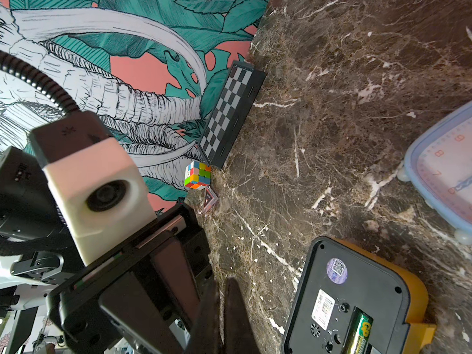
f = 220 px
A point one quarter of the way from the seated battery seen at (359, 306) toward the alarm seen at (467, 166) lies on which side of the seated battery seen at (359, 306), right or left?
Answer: right
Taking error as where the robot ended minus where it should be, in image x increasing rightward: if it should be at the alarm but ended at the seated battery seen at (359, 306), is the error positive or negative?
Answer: negative
